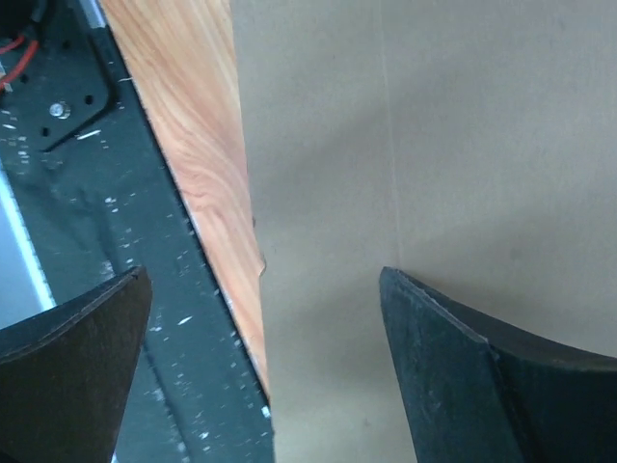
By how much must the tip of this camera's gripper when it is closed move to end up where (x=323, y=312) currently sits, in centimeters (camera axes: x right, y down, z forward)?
(2.7, 1.5, 2.0)

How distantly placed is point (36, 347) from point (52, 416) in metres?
0.015

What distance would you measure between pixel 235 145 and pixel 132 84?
81mm

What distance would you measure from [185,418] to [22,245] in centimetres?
16.3

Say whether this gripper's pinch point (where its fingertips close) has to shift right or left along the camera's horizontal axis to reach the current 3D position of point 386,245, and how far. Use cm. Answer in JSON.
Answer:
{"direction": "right", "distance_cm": 4.9}

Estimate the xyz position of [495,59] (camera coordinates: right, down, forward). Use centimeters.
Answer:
(6.1, -5.7, 14.3)

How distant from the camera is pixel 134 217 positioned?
0.812 ft

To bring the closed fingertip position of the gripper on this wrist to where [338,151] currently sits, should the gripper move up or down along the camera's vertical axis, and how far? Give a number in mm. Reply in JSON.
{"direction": "up", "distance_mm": 47}

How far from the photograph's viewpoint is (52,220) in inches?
10.20

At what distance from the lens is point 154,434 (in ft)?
0.815

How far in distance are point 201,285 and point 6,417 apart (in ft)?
0.580

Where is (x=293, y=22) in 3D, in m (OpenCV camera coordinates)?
(-0.006, -0.080, 0.158)

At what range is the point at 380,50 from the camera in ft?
0.496

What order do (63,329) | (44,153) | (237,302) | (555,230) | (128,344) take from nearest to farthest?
(63,329) → (128,344) → (555,230) → (237,302) → (44,153)

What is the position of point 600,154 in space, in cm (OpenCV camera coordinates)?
(9.1, -2.4, 13.8)

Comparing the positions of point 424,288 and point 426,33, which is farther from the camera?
point 426,33

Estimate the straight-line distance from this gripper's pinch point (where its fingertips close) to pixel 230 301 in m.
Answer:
0.096

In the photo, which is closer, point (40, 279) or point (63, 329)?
point (63, 329)

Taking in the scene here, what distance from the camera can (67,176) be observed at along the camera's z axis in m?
0.255

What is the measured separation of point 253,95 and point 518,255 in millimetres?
114

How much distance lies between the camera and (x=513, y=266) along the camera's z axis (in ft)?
0.480

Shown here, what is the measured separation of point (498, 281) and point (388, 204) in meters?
0.045

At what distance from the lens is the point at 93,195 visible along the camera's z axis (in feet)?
0.827

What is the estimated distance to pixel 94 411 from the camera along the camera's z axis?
3.80 inches

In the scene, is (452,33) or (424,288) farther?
(452,33)

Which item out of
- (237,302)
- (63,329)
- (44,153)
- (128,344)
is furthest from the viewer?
(44,153)

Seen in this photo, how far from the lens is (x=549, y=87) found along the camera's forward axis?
0.140m
